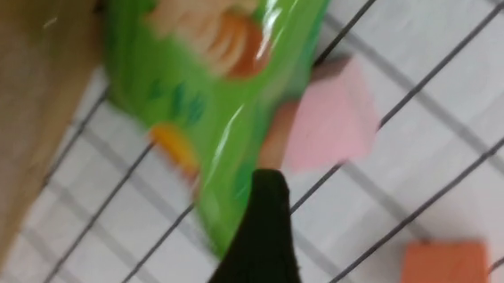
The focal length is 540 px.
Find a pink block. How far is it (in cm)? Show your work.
Pixel: (337, 120)
Edge pixels: (312, 75), (337, 163)
Span in pixels = √((337 − 312)² + (163 − 75)²) = 91 px
Real span ≈ 3.7 cm
Depth = focal length × real span ÷ span in pixels = 540 × 3.7 ÷ 91 = 22.0 cm
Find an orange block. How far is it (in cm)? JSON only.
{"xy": [431, 262], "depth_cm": 22.9}
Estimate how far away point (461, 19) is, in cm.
21.7
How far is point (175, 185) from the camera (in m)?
0.29
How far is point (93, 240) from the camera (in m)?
0.33
